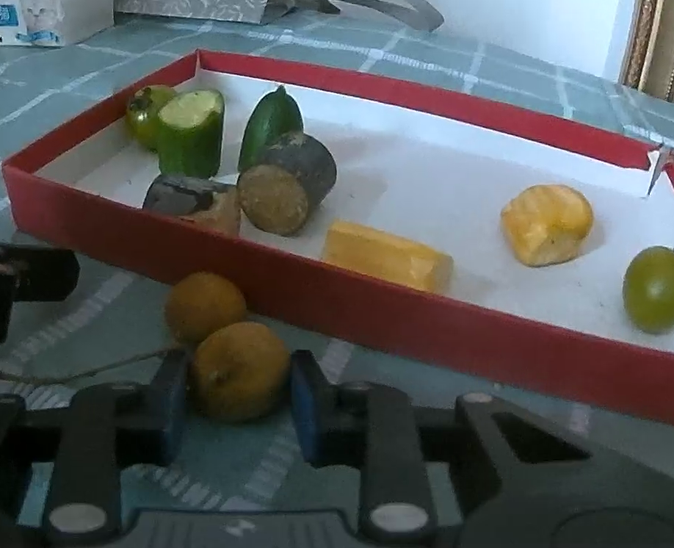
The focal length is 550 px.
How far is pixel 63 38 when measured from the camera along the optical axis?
436mm

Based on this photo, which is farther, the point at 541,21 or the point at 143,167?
the point at 541,21

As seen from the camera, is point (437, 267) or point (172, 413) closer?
point (172, 413)

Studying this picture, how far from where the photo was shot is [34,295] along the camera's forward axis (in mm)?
160

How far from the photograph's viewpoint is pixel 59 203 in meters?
0.196

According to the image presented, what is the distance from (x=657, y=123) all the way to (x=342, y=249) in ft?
1.436

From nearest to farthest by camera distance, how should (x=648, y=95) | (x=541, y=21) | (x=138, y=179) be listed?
1. (x=138, y=179)
2. (x=648, y=95)
3. (x=541, y=21)

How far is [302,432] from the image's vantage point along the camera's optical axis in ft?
0.369

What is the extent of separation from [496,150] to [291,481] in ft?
0.807

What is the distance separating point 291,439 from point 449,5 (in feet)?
2.424

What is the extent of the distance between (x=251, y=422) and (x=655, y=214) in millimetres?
272

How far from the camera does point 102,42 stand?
1.495 feet

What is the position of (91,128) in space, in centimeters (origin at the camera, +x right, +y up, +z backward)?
(-12.5, 7.4, -25.4)

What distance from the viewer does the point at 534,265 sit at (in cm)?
24.3

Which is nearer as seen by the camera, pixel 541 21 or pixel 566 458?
pixel 566 458

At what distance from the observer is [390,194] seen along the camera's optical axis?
0.907ft

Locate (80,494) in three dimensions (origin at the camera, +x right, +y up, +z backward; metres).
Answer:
(-0.031, -0.029, -0.060)

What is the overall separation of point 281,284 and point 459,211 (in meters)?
0.126

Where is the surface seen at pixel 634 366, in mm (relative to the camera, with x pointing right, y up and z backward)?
(101, -32, -163)

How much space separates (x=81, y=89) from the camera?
355 mm

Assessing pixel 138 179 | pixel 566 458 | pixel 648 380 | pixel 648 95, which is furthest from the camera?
pixel 648 95

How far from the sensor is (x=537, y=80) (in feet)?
1.633

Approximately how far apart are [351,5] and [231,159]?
40.4cm
